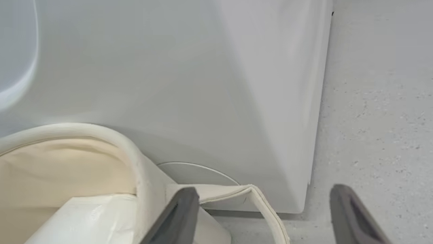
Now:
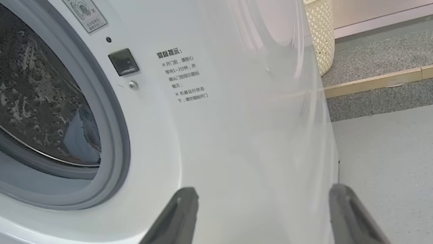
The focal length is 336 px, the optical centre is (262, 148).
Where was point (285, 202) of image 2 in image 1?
[230, 9]
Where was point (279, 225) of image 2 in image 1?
[221, 53]
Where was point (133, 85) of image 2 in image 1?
out of view
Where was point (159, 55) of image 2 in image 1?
out of view
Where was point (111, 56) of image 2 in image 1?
out of view
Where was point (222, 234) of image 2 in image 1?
[130, 74]
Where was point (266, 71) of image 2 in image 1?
out of view
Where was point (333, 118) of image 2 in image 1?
out of view
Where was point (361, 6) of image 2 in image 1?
out of view
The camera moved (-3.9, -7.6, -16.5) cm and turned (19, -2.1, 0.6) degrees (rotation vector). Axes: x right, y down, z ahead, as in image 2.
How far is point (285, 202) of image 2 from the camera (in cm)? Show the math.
Match in image 1: (230, 9)
Lens distortion: small
Corrected for the turn = (230, 9) rotated by (-19, 2.1, -0.6) degrees = (244, 128)
Shift in y = 128 − 202 = -74 px
Pixels from centre = 128 − 148 = -20 px
Depth = (focal length × move down − pixels from centre × move ahead) ÷ shift = (336 × (-7.6) − (-20) × (-16.5)) ÷ (-74) = (-2553.6 − 330) ÷ (-74) = -2883.6 ÷ (-74) = 39.0 cm
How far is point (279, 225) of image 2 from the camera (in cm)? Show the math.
Match in image 1: (221, 53)
Lens distortion: small
Corrected for the turn = (221, 53) rotated by (-19, 2.1, -0.6) degrees = (234, 167)
Shift in y = 167 − 225 = -58 px
Pixels from centre = 167 − 148 = 19 px
Depth = (focal length × move down − pixels from centre × move ahead) ÷ shift = (336 × (-7.6) − 19 × (-16.5)) ÷ (-58) = (-2553.6 − (-313.5)) ÷ (-58) = -2240.1 ÷ (-58) = 38.6 cm
